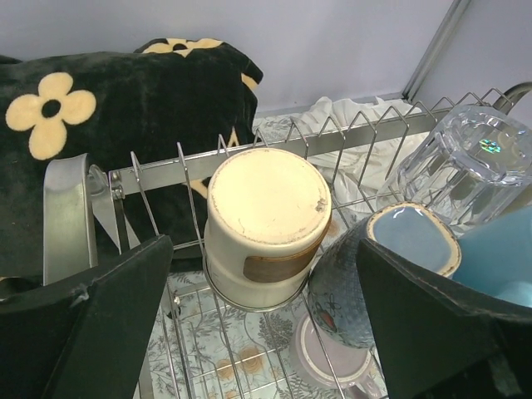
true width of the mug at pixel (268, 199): 6.0cm.
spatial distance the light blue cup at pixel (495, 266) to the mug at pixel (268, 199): 11.6cm.
